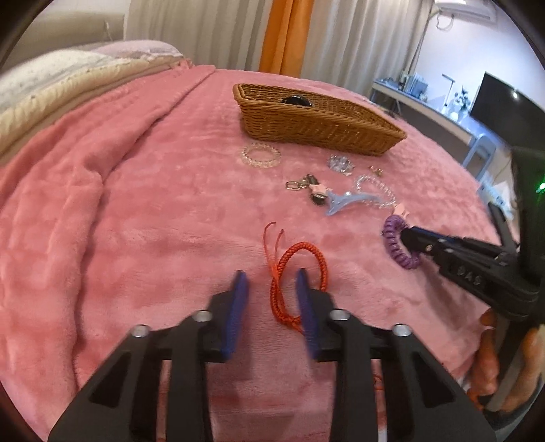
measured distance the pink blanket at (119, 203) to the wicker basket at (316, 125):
249 millimeters.
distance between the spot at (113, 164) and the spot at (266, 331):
226 millimeters.
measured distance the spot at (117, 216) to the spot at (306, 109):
233 millimeters.
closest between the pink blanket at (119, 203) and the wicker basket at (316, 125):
The pink blanket.
